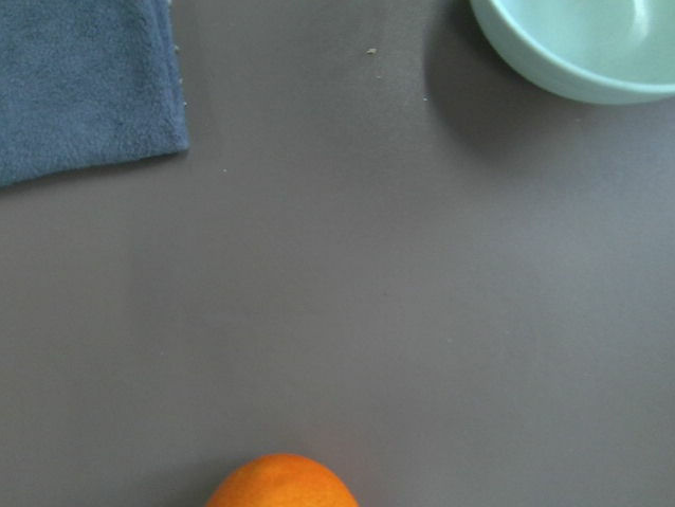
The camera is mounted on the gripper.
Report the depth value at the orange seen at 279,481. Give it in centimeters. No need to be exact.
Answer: 19
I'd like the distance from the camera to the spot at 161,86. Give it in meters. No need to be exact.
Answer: 0.23
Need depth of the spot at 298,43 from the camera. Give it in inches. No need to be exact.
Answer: 10
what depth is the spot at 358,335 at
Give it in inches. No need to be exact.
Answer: 9
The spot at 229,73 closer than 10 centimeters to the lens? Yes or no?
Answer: no
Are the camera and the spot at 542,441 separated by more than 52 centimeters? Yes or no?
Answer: no
